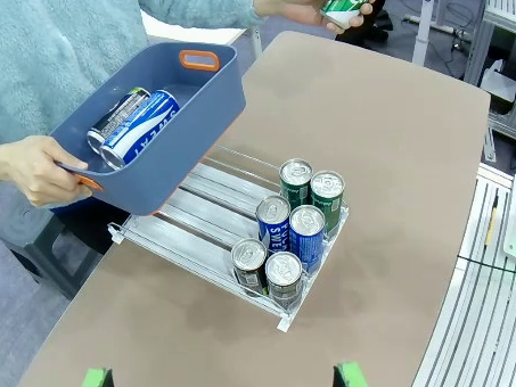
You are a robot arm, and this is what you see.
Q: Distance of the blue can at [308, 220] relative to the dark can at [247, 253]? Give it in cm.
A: Straight line: 9.9 centimetres.
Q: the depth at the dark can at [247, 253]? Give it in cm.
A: Its depth is about 58.8 centimetres.
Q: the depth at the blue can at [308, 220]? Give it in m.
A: Around 0.578 metres.
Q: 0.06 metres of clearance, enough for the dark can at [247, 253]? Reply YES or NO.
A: YES.
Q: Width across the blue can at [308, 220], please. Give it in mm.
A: 49 millimetres, roughly.
